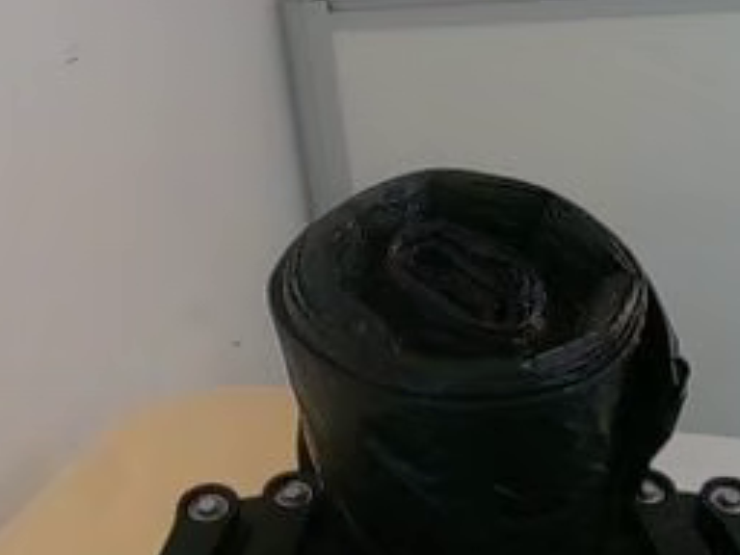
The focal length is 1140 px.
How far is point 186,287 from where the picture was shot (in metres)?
0.679

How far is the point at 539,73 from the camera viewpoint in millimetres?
733

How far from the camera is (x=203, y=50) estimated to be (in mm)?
667

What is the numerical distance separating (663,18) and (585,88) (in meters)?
0.065

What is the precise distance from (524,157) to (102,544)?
0.375 metres

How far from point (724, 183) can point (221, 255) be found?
1.079 ft

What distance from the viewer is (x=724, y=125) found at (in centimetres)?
72.3

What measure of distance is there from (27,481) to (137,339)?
109mm

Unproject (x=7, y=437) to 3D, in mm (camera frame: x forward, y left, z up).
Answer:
(544, 169, -75)

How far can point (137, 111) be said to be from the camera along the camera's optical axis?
61.3 cm

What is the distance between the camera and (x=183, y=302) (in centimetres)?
67.6

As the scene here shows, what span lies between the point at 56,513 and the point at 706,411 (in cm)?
47.5

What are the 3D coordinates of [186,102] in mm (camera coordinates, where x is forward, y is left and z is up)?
(656, 103, 99)

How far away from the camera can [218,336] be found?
2.359 feet

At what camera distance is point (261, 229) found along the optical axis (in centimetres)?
75.9

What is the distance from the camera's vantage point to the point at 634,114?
28.94 inches

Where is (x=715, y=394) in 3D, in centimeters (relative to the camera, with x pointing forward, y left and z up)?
(79.9, -24.8, -8.4)
